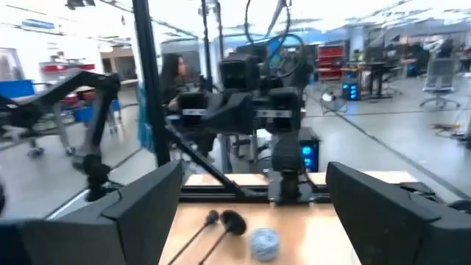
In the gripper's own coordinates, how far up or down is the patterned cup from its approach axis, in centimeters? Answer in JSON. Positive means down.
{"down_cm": 32.0}

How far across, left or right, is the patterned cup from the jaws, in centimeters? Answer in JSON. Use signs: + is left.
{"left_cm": -4.6}

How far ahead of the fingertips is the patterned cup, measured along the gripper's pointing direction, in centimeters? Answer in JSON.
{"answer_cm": 27.2}

